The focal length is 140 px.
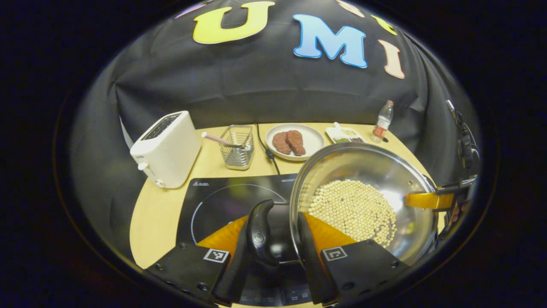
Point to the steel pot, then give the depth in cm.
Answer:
(363, 201), 19.5 cm

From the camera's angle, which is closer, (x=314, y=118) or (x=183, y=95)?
(x=183, y=95)

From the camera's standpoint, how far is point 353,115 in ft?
1.953

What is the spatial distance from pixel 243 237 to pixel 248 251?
0.017 meters

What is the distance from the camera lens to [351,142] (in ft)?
0.705

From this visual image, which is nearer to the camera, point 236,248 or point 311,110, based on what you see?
point 236,248

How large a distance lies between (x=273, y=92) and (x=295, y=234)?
0.561m

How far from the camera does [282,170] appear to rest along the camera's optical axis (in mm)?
404

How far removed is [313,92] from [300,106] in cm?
9.8

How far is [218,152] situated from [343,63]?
68.0 centimetres

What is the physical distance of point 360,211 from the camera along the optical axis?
17.9 centimetres

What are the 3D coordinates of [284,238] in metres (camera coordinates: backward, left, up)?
(-0.171, -0.017, -0.141)

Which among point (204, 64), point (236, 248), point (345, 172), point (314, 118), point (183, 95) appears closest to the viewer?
point (236, 248)

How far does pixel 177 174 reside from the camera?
318mm

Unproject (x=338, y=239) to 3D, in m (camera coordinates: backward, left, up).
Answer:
(-0.080, -0.052, -0.076)

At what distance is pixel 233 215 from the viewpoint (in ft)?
0.778

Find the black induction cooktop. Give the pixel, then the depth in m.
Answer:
[222,201], 0.262 m

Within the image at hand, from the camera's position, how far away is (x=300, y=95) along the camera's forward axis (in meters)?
0.532

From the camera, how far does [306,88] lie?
509 millimetres
